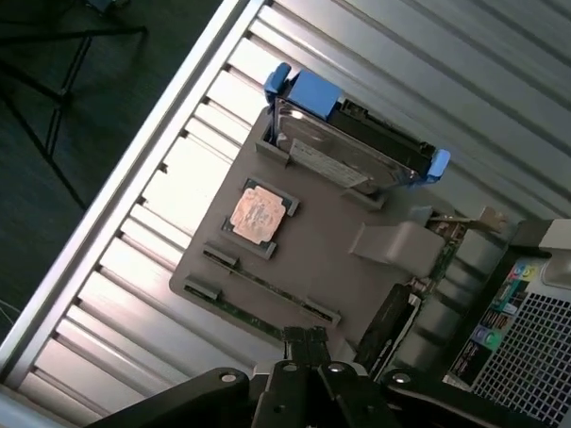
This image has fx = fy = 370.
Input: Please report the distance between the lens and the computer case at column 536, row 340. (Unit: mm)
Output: 284mm.
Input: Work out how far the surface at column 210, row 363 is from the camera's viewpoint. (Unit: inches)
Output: 14.3in.
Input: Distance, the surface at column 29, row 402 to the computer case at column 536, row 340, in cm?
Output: 44.9cm.
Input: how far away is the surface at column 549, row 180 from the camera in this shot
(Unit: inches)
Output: 15.0in.
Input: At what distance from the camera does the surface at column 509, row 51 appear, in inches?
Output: 15.2in.
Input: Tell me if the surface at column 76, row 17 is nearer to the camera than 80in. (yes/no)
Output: Yes.
